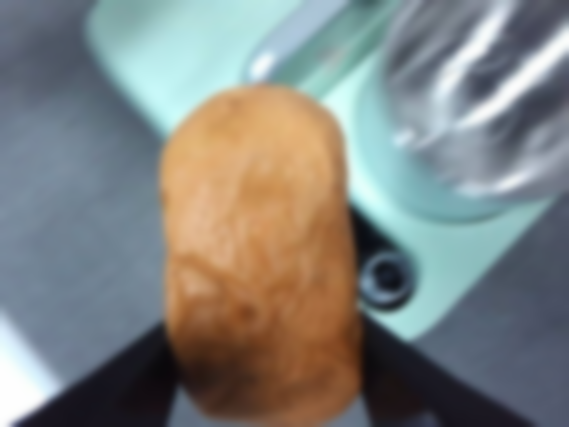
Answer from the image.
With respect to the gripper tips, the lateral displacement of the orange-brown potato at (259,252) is 0.3 cm to the left.
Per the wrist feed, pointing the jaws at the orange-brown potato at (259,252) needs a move up.
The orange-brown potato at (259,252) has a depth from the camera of 9.5 cm.
